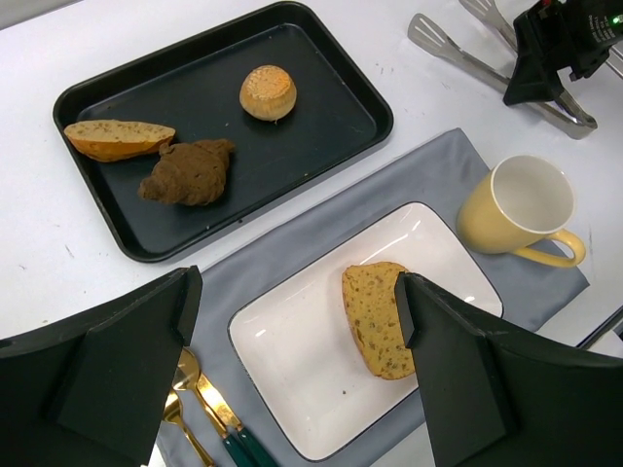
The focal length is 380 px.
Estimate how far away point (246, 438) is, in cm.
34.7
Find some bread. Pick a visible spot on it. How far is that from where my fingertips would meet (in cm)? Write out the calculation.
Where the fingertips would meet: pixel (295, 279), depth ≈ 14.9 cm
Bread: pixel (378, 318), depth ≈ 36.4 cm
Forward = object depth − fingertip depth = 36.4 − 14.9 = 21.5 cm
Right of the fingertips ≈ 7.0 cm
Down from the fingertips ≈ 6.1 cm
Distance = √(forward² + right² + down²) = √(21.5² + 7.0² + 6.1²) = 23.4 cm
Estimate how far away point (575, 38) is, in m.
0.398
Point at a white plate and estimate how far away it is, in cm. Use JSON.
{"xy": [293, 369], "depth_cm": 36.4}
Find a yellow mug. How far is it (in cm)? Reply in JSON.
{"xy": [526, 209], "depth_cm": 38.8}
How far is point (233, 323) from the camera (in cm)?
35.8
